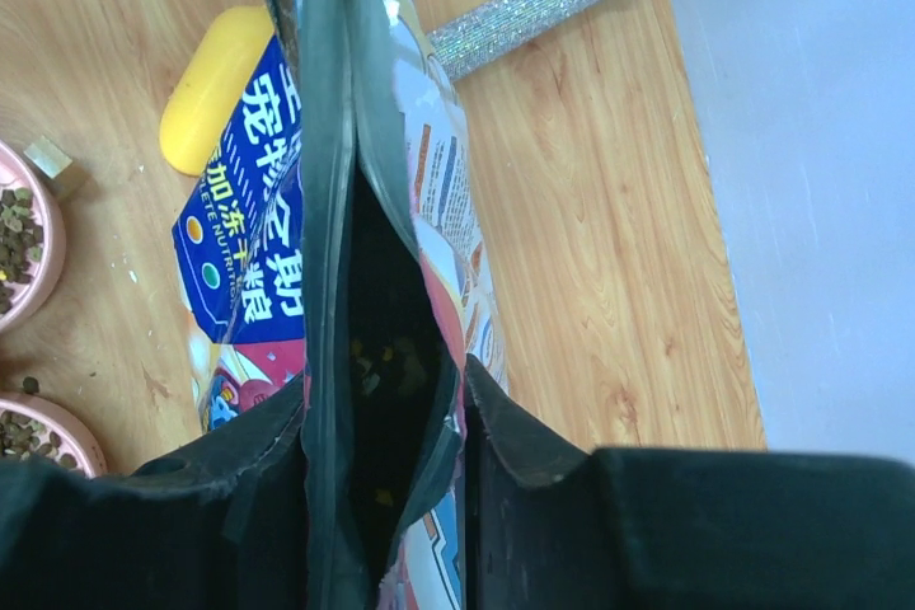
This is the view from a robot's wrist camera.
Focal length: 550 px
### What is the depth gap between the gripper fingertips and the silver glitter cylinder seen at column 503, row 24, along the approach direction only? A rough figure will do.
The silver glitter cylinder seen at column 503, row 24 is 33 centimeters ahead.

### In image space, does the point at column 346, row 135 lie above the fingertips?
Yes.

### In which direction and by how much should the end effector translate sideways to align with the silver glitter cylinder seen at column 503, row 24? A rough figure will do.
7 centimeters right, approximately.

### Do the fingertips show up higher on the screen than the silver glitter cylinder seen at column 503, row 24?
No.

